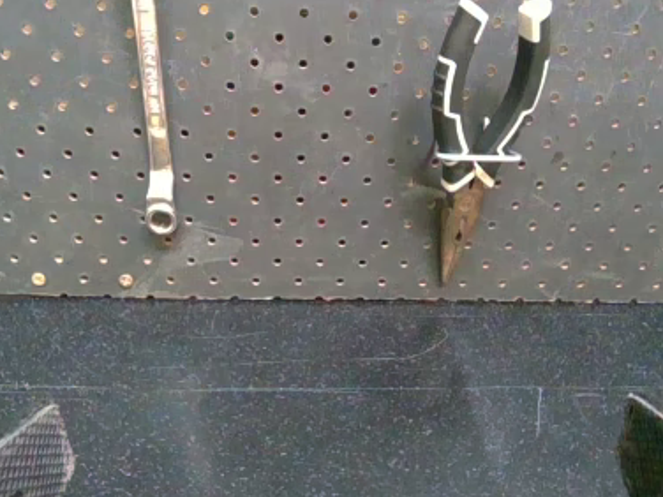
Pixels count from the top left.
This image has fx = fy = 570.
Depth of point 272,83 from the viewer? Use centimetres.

about 30.7 cm

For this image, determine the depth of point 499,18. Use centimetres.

about 30.1 cm

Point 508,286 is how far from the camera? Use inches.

about 14.5 in

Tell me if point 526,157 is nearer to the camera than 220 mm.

nope

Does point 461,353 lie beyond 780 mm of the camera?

nope

